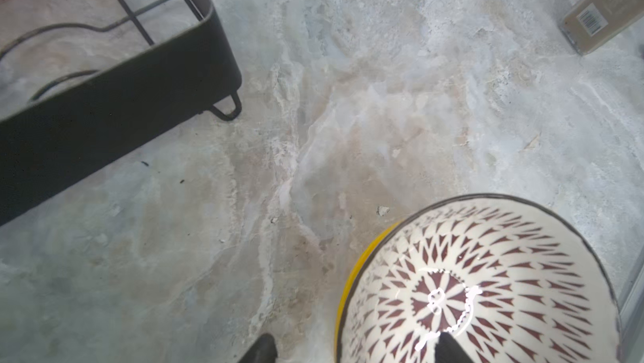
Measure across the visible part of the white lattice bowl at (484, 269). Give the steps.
True size ≈ 11.2 cm
Opposite edges: (339, 309), (617, 309)
Size in pixels = 617 - 339 = 278 px
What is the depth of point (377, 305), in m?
0.136
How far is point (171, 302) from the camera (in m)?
0.157
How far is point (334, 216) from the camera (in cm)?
18.4
